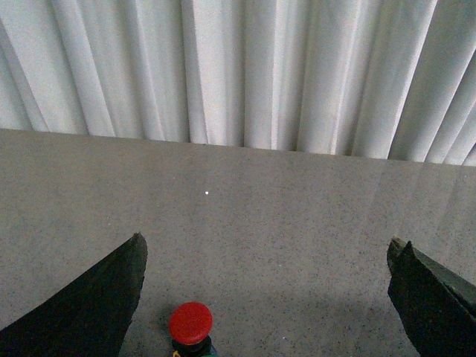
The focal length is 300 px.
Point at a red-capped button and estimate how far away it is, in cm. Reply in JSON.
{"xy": [191, 323], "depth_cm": 23.8}
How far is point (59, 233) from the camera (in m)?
0.450
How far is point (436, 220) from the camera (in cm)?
49.2
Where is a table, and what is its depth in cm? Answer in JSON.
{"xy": [297, 201], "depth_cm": 53.0}
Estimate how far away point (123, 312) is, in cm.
8.5
